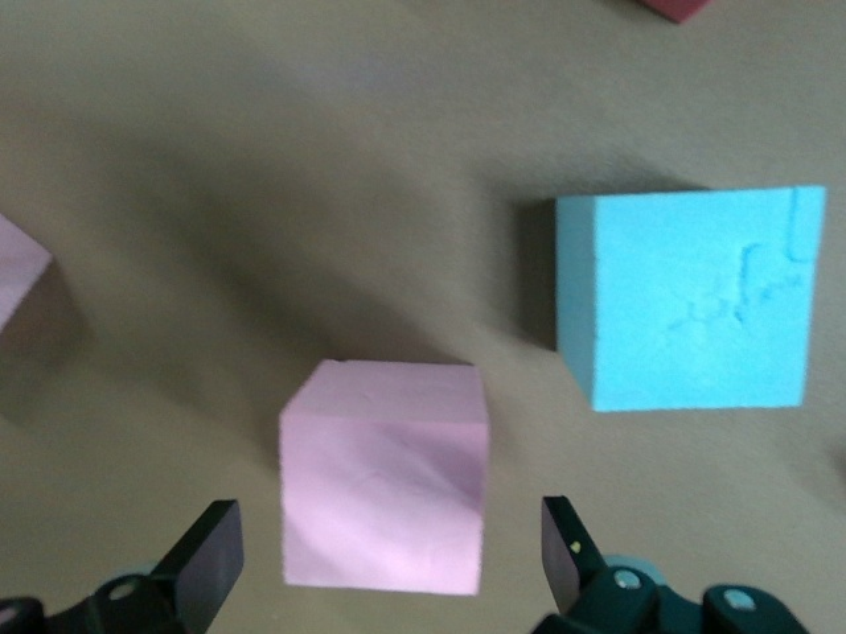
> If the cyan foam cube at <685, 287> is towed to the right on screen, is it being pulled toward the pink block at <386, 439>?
no
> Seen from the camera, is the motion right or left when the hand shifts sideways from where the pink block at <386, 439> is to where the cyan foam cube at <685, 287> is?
right
